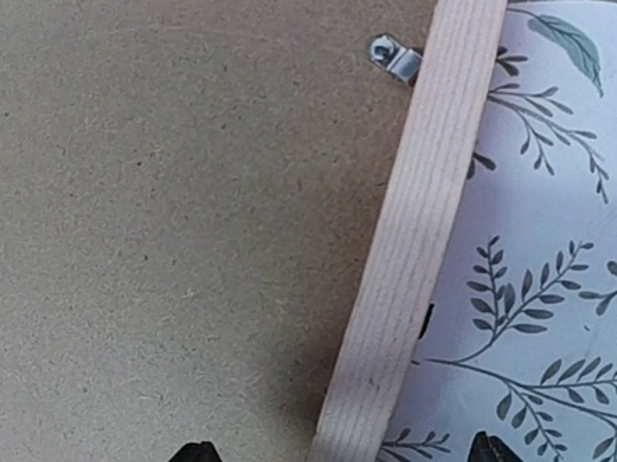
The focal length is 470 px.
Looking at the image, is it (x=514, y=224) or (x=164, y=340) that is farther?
(x=164, y=340)

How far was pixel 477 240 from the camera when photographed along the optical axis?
11.3cm

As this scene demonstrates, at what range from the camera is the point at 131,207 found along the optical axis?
5.38 inches

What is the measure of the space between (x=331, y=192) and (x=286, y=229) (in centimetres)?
1.5

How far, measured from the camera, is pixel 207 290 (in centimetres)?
13.0

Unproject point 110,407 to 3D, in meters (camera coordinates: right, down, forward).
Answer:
(-0.065, 0.057, 0.138)

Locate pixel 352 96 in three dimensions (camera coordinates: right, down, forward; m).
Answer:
(0.011, -0.035, 0.120)

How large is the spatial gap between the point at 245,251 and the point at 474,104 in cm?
7.0

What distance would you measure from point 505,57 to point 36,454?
20.7cm

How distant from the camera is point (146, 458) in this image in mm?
136

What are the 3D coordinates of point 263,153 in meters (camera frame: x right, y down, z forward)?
(-0.012, -0.021, 0.127)

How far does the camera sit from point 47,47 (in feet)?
0.497

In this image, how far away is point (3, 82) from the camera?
0.160 metres

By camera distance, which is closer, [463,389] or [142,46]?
[463,389]

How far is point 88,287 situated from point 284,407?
0.237ft

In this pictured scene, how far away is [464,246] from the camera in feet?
0.374

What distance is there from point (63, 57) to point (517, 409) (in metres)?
0.184

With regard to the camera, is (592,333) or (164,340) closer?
(592,333)

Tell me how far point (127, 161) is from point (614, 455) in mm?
165

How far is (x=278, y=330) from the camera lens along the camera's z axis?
0.408ft

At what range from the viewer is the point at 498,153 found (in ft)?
0.368
